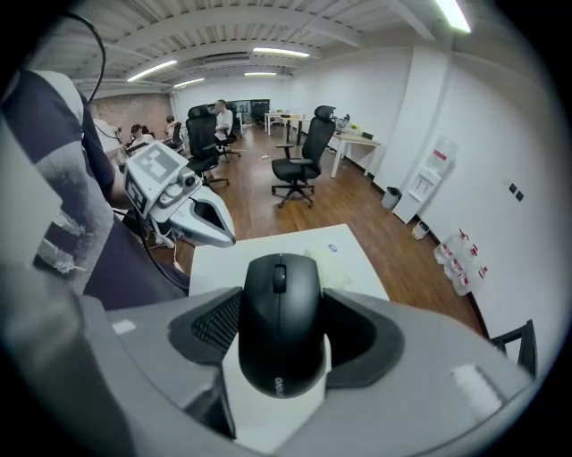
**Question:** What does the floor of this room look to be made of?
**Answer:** Brown wood or wood-look planks

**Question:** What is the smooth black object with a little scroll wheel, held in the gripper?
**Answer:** It is a computer mouse.

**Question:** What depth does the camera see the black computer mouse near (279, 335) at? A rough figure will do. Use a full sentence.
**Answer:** The black computer mouse near (279, 335) appears at a camera distance of 83 mm.

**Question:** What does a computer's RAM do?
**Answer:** It temporarily holds the data and programs the computer is currently using so they can be reached quickly.

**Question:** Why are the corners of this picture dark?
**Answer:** The wide, fisheye-style view leaves a dark rounded border around the image.

